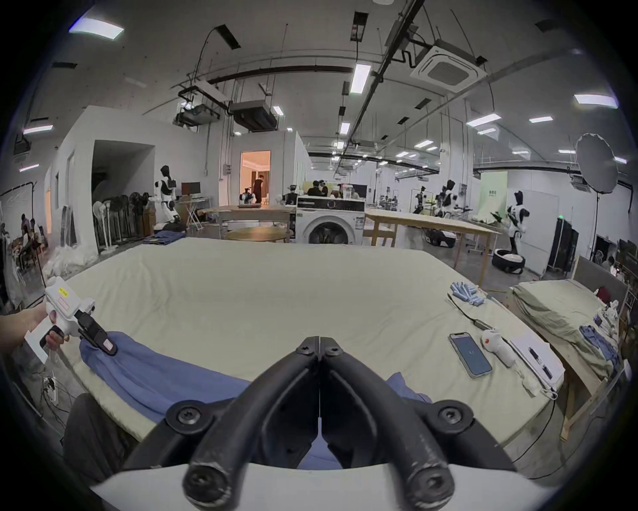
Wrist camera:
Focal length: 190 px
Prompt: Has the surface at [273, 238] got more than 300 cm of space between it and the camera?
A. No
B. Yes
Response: A. No

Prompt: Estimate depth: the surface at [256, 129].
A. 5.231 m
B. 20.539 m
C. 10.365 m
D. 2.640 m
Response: A. 5.231 m

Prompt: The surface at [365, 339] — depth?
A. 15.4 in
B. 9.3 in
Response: A. 15.4 in

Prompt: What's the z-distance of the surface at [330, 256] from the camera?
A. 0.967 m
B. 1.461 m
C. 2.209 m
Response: A. 0.967 m

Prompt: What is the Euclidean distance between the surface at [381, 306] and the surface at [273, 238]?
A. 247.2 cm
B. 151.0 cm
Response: B. 151.0 cm

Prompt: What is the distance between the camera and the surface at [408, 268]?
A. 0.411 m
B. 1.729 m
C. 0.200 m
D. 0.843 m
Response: D. 0.843 m

